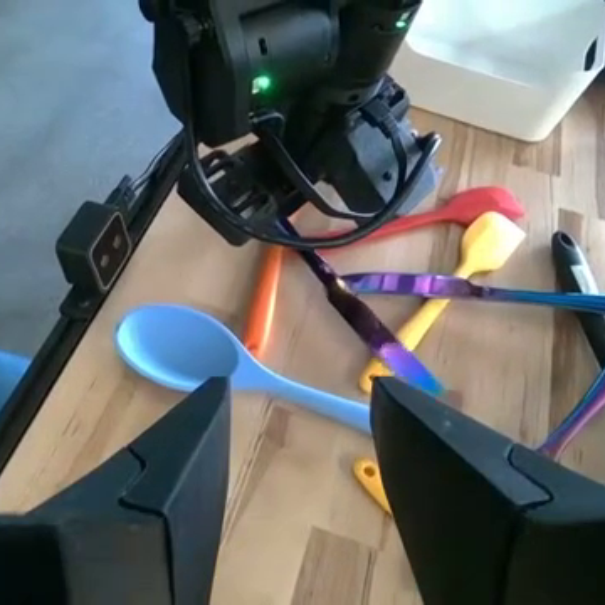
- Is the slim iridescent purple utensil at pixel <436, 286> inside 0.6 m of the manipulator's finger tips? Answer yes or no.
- Yes
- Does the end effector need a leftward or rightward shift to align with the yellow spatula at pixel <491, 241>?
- Right
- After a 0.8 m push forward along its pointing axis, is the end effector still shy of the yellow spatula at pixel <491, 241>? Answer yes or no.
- No
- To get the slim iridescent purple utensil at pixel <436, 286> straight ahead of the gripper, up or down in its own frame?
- Down
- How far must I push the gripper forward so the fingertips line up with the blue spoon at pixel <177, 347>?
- 0.229 m
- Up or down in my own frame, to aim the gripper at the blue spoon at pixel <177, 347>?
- Down
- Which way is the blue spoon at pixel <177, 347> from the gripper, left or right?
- Left
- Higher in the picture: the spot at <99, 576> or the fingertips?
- The fingertips
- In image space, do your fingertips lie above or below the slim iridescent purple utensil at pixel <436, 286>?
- Below
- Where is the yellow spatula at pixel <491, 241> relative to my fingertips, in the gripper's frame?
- Right 0.176 m, down 0.051 m, forward 0.327 m
